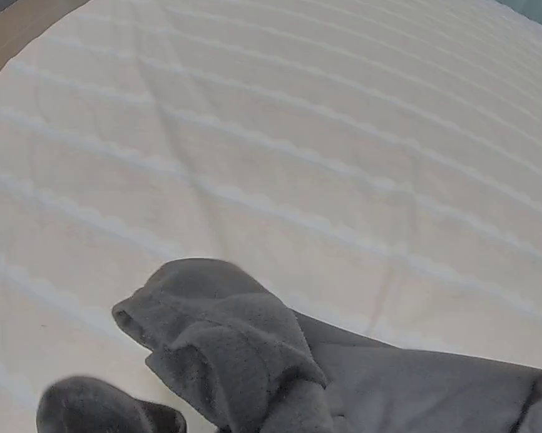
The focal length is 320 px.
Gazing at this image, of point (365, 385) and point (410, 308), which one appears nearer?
point (365, 385)

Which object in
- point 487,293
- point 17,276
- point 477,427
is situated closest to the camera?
point 477,427

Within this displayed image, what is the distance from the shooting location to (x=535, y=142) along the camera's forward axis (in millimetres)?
437

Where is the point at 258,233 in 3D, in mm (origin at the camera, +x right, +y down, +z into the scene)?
(-11, 15, 283)

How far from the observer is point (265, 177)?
316 mm

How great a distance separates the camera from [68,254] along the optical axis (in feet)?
0.818

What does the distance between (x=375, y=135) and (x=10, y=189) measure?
1.319ft

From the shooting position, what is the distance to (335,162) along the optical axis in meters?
0.340

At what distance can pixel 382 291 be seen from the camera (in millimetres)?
269

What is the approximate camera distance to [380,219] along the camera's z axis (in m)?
0.309

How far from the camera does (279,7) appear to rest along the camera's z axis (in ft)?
1.707

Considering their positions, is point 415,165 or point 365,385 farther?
point 415,165

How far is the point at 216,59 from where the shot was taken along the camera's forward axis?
1.346 feet

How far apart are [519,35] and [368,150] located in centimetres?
82.1

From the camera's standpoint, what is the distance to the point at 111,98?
0.351m

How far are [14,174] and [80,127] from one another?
87 millimetres

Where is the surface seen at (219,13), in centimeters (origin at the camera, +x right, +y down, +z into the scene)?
(-8.2, -33.3, 48.3)

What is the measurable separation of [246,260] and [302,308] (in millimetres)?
61

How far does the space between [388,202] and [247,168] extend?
0.147 metres

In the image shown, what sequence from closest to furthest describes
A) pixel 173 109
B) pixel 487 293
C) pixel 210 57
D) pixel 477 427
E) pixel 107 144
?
pixel 477 427 < pixel 487 293 < pixel 107 144 < pixel 173 109 < pixel 210 57

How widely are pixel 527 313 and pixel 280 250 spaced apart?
27.3cm

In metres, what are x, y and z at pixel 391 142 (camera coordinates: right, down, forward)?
(0.142, -0.090, 0.371)

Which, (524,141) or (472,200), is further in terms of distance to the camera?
(524,141)
